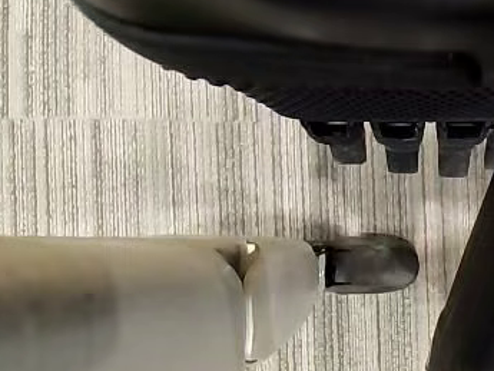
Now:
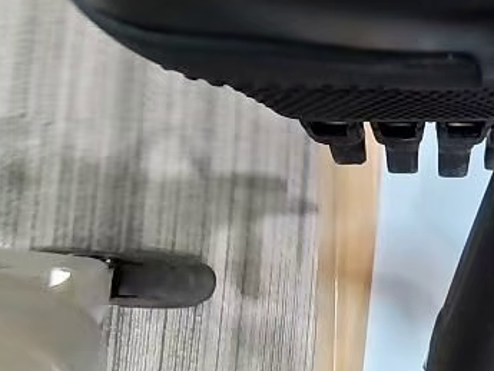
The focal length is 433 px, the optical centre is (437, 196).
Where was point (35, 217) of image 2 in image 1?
[256, 213]
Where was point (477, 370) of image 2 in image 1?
on the gripper
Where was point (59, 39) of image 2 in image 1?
hidden
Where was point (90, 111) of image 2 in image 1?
hidden
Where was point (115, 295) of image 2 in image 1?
[332, 283]
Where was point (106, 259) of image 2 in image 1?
[319, 249]
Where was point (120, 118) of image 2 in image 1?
hidden
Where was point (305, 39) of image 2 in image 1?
on the gripper
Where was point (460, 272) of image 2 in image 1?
on the gripper
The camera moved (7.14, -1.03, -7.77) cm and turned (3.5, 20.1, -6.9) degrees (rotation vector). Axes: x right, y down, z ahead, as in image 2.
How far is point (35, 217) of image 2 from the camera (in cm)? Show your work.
Match in image 1: (256, 213)
Lens distortion: small
Corrected for the turn = (256, 213) rotated by (-3.5, -20.1, 6.9) degrees = (33, 209)
Shift in y = 209 − 217 = -8 px, too small to triangulate
Depth by eye ≈ 48.9 cm
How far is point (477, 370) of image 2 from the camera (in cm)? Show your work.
Match in image 1: it moves with the camera, so can't triangulate
Depth by eye ≈ 8.7 cm
